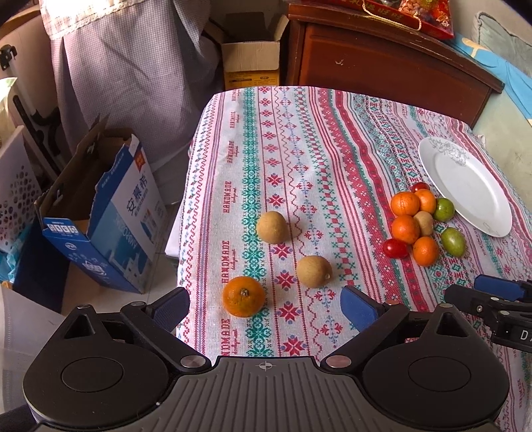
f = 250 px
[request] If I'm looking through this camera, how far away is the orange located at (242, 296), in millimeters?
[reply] 168 mm
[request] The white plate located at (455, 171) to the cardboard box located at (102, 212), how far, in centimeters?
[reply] 57.5 cm
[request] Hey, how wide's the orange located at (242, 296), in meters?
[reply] 0.031 m
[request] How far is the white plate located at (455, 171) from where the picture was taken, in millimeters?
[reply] 308 mm
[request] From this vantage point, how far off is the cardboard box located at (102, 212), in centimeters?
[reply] 33.9 cm
